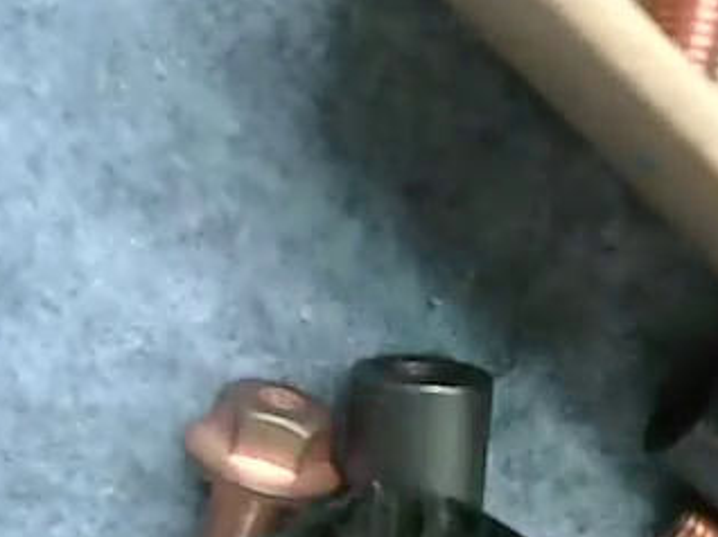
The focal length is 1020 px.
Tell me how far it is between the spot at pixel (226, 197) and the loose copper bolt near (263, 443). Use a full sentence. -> A string stretched from the spot at pixel (226, 197) to the loose copper bolt near (263, 443) would measure 3.2 centimetres.
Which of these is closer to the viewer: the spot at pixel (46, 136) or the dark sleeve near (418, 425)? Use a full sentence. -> In the comparison between the spot at pixel (46, 136) and the dark sleeve near (418, 425), the closer to the camera is the dark sleeve near (418, 425).
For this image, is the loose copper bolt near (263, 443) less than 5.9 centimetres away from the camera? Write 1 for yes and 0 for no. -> 0
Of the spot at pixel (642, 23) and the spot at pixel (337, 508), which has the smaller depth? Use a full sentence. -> In this photo, of the spot at pixel (642, 23) and the spot at pixel (337, 508), the one closer to the camera is the spot at pixel (642, 23).
